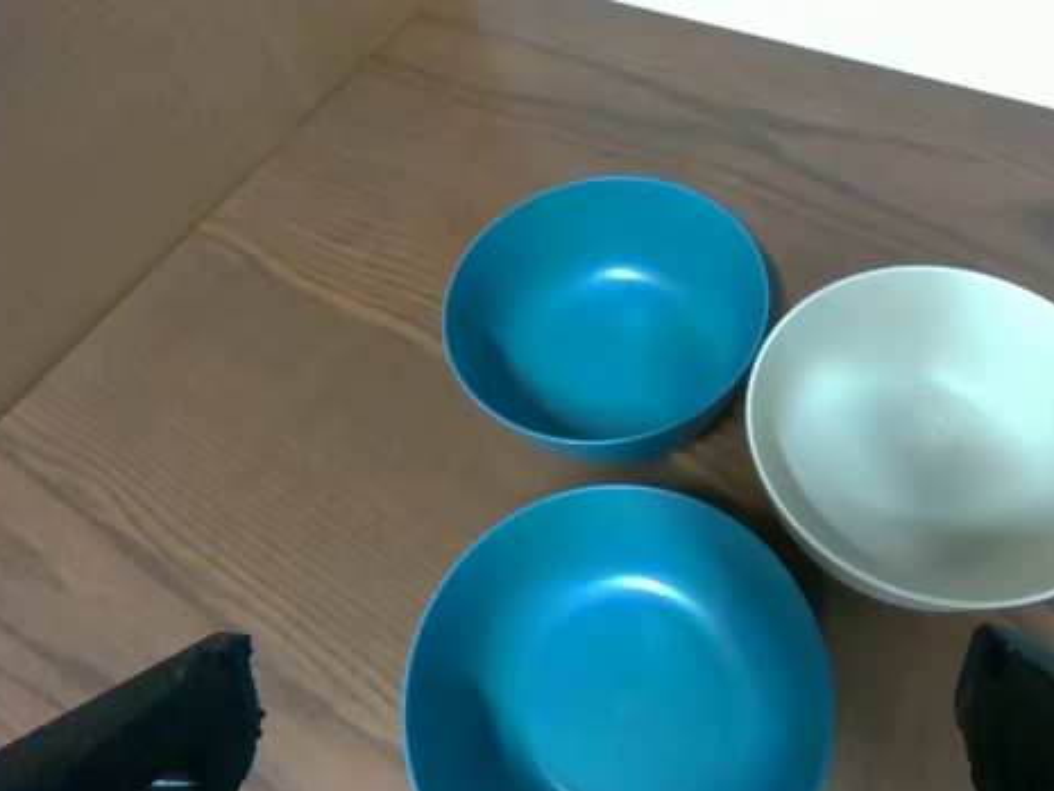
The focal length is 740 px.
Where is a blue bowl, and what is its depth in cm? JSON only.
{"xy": [619, 690], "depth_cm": 34.3}
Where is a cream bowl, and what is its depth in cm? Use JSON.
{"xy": [953, 422], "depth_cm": 38.7}
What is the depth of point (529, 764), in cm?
33.3
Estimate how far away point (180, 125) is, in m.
0.500
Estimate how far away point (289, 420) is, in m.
0.445
